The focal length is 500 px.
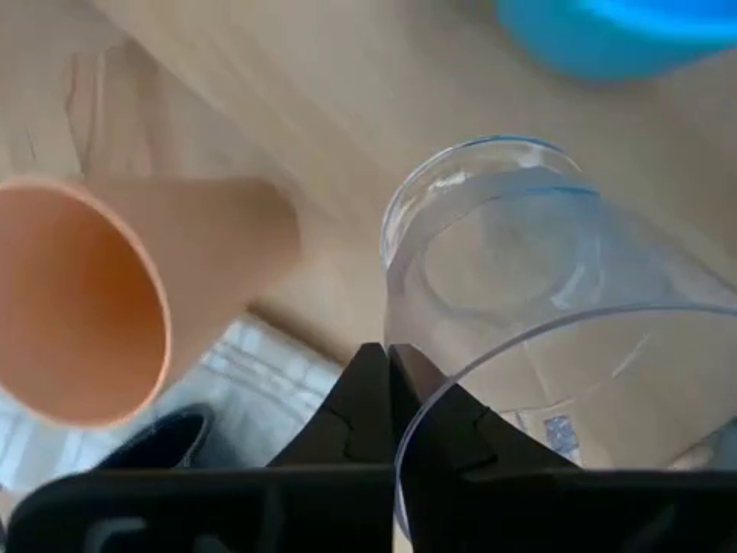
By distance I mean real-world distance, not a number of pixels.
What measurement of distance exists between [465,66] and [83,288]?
0.558 ft

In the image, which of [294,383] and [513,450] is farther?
[294,383]

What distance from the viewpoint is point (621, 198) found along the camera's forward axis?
18.1 cm

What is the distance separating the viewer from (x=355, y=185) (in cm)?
20.2

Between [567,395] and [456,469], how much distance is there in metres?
0.167

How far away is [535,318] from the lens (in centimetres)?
18.9

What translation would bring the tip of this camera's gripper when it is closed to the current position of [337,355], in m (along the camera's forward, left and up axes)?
(0.161, 0.023, -0.024)

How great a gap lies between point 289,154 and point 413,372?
13.9 cm

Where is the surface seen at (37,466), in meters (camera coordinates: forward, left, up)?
(0.291, 0.202, -0.116)

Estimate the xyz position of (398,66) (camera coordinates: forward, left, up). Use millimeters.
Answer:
(187, -11, 79)

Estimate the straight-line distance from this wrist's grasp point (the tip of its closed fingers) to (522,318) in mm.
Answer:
96

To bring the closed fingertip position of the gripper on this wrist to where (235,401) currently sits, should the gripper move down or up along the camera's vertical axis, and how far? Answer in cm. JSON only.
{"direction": "down", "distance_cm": 4.9}

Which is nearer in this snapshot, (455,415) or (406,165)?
(455,415)

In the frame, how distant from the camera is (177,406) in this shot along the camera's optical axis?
27.7 cm

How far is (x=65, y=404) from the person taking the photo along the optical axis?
0.515 ft

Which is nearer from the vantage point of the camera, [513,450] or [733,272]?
[513,450]

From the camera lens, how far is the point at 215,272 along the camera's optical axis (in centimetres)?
16.7

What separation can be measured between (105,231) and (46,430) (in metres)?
0.169

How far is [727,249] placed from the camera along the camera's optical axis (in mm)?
179

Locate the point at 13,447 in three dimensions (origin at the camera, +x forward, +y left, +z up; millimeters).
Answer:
(286, 213, -103)

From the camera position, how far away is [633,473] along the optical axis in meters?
0.037

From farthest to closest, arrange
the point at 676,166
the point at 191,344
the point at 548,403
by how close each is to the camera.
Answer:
the point at 548,403, the point at 676,166, the point at 191,344

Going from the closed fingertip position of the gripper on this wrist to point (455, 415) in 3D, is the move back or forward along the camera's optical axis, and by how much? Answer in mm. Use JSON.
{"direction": "back", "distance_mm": 36}

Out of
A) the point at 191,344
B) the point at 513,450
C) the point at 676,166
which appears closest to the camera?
the point at 513,450

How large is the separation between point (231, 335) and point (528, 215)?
0.530ft

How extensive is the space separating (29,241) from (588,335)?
0.701ft

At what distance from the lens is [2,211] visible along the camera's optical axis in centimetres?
14.6
